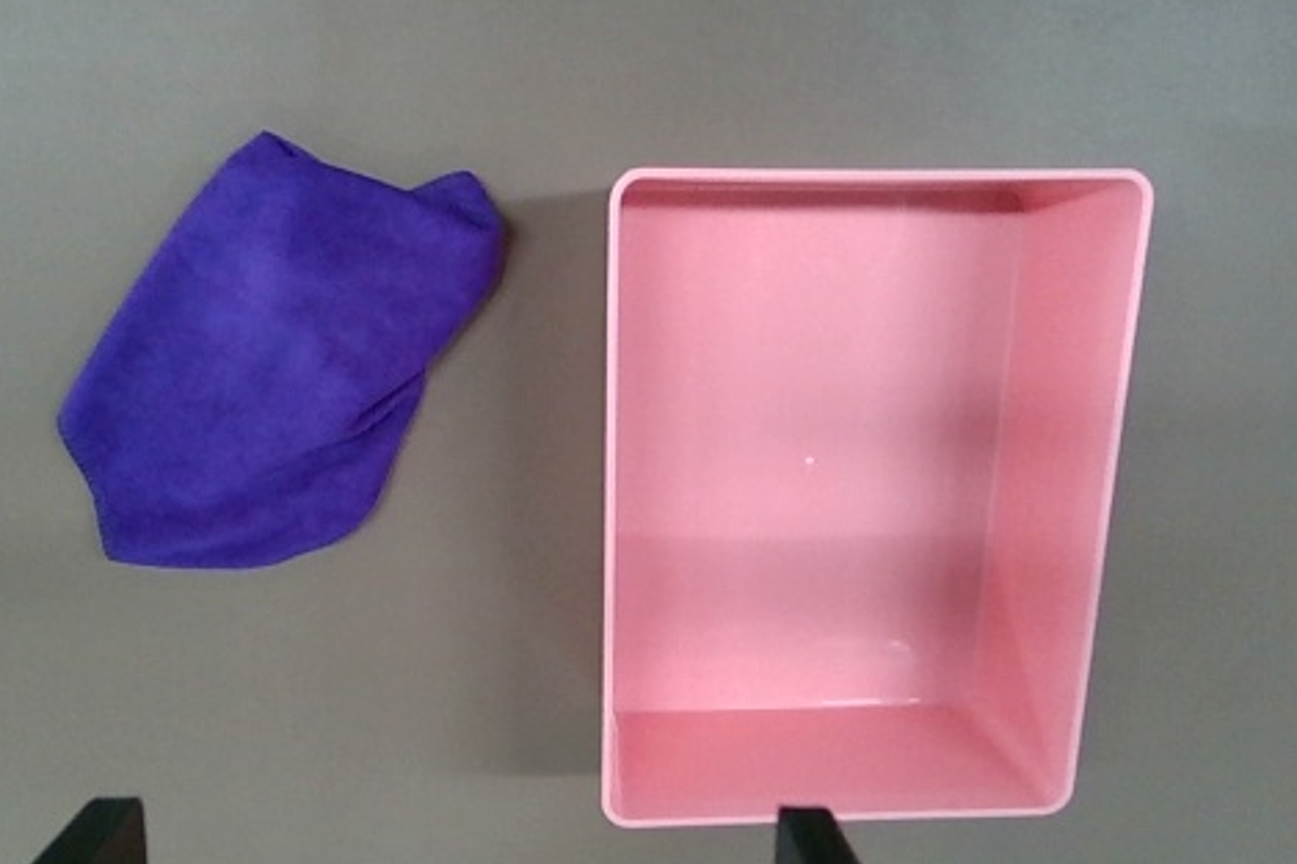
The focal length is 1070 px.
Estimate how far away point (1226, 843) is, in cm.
66.5
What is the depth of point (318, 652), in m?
0.614
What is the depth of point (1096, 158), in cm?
55.8
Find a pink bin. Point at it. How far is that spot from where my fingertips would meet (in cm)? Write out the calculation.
Where the fingertips would meet: pixel (471, 826), depth ≈ 16.4 cm
Pink bin: pixel (870, 365), depth ≈ 57.8 cm
Forward = object depth - fingertip depth = 57.8 - 16.4 = 41.4 cm
Right of the fingertips ≈ 18.9 cm
Down from the fingertips ≈ -9.9 cm
Total distance = sqrt(forward^2 + right^2 + down^2) = sqrt(41.4^2 + 18.9^2 + (-9.9)^2) = 46.6 cm
